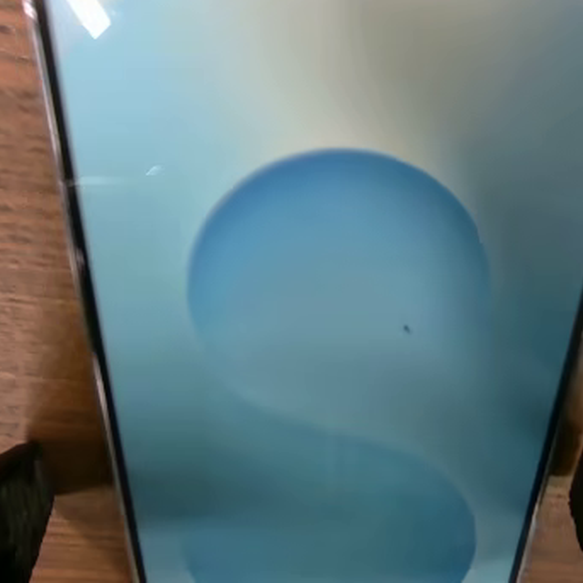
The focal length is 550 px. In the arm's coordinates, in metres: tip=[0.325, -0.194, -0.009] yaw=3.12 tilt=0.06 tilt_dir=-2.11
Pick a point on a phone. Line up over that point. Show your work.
Phone: pixel (345, 135)
Spot straight below the gripper: (309, 473)
Error right in the picture ≈ 0.005 m
Error up in the picture ≈ 0.057 m
Picture right, in the arm's axes = (cos(yaw), sin(yaw)) = (cos(3.12), sin(3.12)) = (-1.000, 0.022)
Picture up, in the arm's axes = (-sin(yaw), cos(yaw)) = (-0.022, -1.000)
Move = error right × picture right + error up × picture up = 0.005 × (-1.000, 0.022) + 0.057 × (-0.022, -1.000) = (-0.006, -0.057) m
New position = tip + move = (0.325, -0.194) + (-0.006, -0.057) = (0.319, -0.251) m
Distance to move = √((-0.006)² + (-0.057)²) = 0.057 m
Already lined up (within 0.02 m)? 0.057 ≥ 0.02, so no
